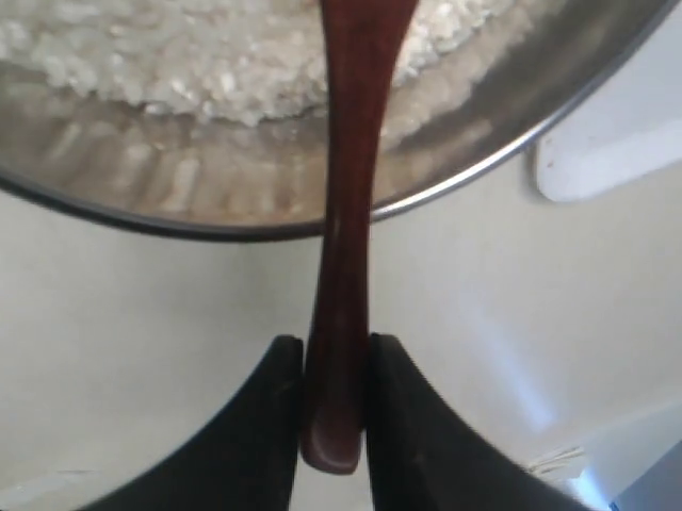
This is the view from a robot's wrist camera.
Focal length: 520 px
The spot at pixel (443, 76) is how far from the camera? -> About 12.1 centimetres.
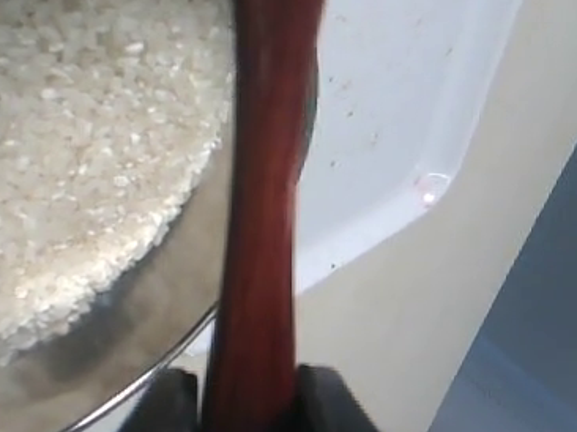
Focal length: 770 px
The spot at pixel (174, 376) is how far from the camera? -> About 11.0 centimetres.
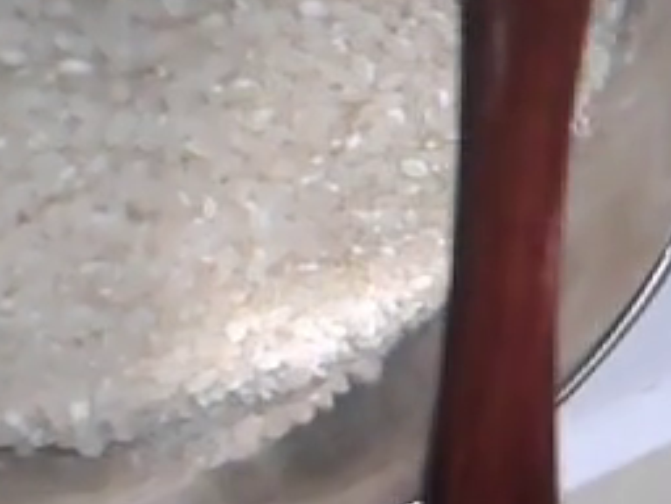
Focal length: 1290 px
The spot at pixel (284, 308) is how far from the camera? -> About 20.3 centimetres.
